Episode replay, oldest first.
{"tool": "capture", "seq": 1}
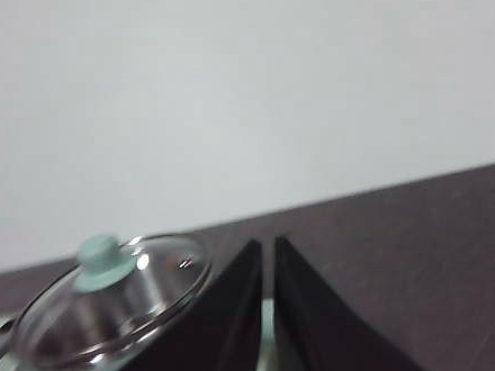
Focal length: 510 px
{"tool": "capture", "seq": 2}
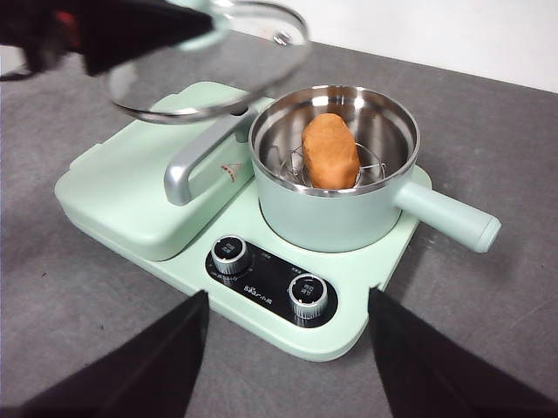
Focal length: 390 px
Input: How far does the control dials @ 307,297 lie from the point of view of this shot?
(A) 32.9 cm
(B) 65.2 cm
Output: A
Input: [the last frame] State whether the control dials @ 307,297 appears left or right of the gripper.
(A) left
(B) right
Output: B
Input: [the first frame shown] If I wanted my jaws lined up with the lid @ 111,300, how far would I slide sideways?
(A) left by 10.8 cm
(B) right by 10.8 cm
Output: A
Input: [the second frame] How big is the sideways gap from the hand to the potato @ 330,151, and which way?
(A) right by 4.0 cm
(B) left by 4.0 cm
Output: A
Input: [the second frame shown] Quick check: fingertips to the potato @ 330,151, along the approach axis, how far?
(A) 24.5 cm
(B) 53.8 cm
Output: A
